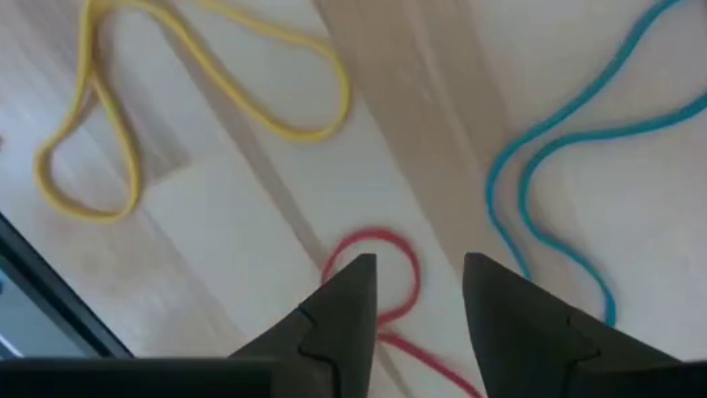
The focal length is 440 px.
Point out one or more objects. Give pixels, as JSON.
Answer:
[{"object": "red rubber band", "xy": [391, 302]}]

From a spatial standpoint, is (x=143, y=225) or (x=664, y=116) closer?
(x=664, y=116)

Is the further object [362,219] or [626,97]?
[362,219]

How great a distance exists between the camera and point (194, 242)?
165 millimetres

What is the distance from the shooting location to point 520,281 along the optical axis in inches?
3.40

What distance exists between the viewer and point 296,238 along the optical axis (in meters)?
0.157

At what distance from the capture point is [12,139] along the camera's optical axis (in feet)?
0.514

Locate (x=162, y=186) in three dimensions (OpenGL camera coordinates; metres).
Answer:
(-0.066, 0.004, -0.156)

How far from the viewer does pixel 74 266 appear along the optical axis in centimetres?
17.9

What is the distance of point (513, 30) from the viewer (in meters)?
0.116

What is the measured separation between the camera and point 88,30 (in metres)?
0.135

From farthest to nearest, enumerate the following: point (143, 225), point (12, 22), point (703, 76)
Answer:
point (143, 225) → point (12, 22) → point (703, 76)

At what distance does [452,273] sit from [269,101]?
85 millimetres

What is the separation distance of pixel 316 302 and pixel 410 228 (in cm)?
7.6

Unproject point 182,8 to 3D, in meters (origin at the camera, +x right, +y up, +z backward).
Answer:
(-0.049, 0.055, -0.128)

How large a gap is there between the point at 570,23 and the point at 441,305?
0.102 metres

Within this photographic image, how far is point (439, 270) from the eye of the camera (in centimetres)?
15.4

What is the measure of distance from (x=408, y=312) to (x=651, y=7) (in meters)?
0.123
